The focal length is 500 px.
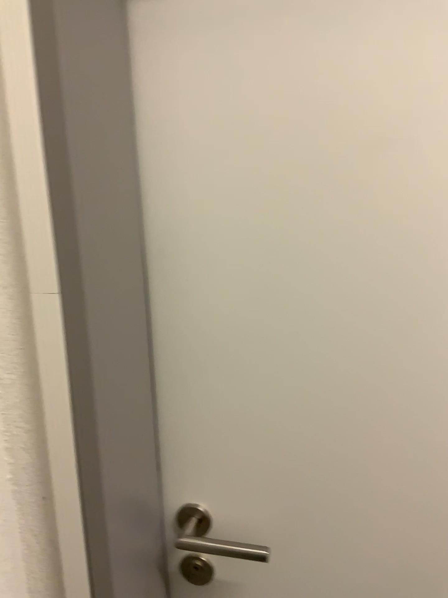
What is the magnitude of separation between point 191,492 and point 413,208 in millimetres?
508

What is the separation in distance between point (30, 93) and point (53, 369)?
0.30 meters

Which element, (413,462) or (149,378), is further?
(149,378)

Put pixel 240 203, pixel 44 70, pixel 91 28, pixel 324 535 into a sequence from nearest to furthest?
pixel 44 70, pixel 91 28, pixel 240 203, pixel 324 535

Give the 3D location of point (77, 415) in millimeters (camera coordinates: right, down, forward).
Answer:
(-168, 142, 575)

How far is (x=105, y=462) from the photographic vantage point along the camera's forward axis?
598 millimetres

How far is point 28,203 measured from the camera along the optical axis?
539 mm

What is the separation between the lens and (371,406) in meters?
0.64

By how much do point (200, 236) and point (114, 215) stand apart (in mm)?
117

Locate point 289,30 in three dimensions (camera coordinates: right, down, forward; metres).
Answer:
(0.08, -0.30, 0.58)

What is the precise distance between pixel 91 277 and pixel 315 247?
273 millimetres

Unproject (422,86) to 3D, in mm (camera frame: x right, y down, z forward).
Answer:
(221, -228, 553)

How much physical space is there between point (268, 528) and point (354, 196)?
48 centimetres

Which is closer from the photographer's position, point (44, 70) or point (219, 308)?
point (44, 70)

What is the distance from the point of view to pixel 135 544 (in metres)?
0.70

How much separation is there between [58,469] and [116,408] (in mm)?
96

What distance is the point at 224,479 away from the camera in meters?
0.73

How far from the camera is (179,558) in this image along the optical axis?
30.7 inches

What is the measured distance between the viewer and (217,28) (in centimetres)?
60

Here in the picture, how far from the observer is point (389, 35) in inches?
21.8

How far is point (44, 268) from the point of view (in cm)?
54

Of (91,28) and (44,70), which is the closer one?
(44,70)

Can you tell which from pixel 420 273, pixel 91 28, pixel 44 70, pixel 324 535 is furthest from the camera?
pixel 324 535
